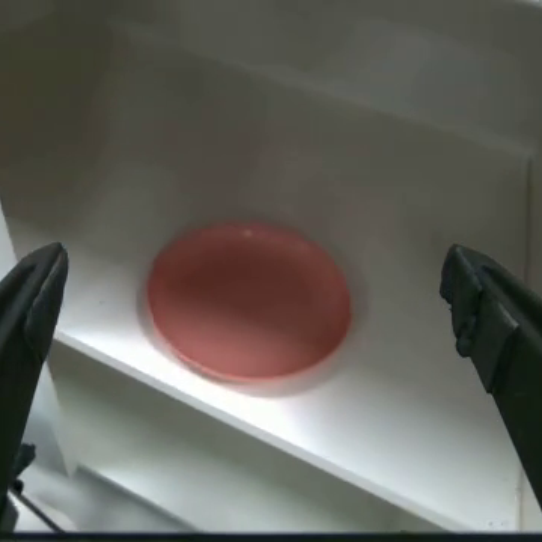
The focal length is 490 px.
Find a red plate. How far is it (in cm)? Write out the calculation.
Pixel: (247, 294)
Endpoints: (148, 302), (350, 302)
Span in the image = 350 - 148 = 202 px
Real span ~ 15.0 cm
Distance = focal length * real span / span in the image = 490 * 15.0 / 202 = 36.4 cm
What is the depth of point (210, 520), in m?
0.532
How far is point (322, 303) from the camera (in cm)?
36.6
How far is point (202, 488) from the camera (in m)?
0.548
